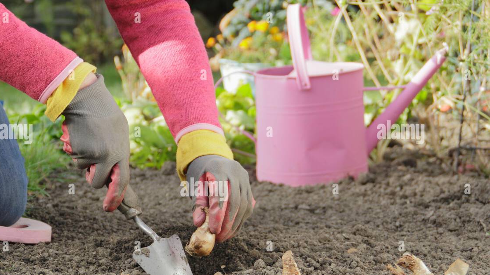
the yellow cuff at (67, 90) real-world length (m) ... 0.09
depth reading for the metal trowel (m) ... 1.40
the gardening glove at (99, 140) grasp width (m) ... 0.09
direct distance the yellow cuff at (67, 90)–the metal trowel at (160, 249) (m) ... 0.29
